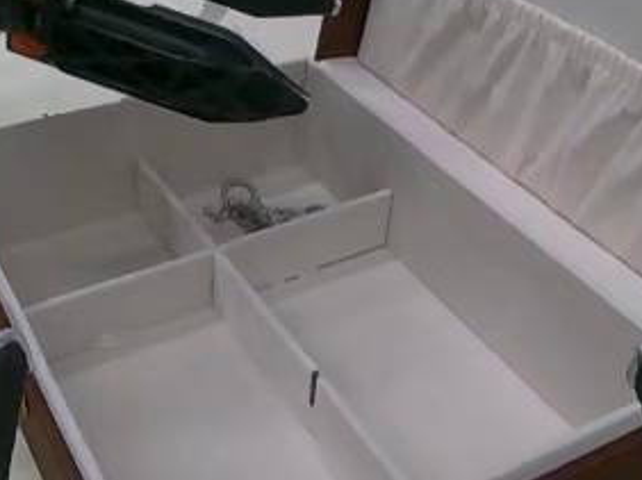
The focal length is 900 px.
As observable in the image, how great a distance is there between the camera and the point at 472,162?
34.4cm

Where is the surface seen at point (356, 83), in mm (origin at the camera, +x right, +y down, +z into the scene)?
(14, -65, 381)

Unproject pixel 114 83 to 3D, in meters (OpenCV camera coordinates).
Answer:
(-0.065, -0.048, 0.278)

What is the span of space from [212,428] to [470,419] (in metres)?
0.085

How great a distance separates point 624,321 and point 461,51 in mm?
132

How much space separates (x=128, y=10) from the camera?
0.271 metres

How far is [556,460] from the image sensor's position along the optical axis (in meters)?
0.220

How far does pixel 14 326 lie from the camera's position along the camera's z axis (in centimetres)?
25.0

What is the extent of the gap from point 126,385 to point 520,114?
0.565ft

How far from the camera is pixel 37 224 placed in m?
0.348

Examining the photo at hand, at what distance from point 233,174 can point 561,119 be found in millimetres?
138

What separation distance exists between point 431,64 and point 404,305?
100 mm

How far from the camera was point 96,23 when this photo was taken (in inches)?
10.55

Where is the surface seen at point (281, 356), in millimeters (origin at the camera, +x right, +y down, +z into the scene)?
(-14, 39, 296)

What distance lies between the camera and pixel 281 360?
0.296m

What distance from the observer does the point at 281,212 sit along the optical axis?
0.379 m

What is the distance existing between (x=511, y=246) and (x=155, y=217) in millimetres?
140

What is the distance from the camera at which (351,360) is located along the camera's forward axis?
0.312 meters
